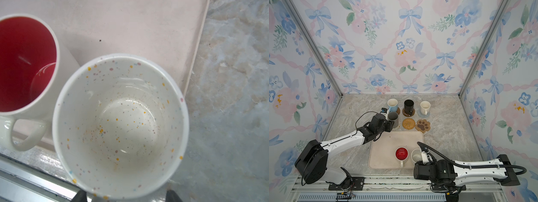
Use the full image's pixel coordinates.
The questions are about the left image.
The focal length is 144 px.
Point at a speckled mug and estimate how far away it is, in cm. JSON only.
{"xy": [120, 125], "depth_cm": 18.1}
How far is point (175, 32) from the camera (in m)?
0.197
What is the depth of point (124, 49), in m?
0.201
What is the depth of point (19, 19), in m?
0.126
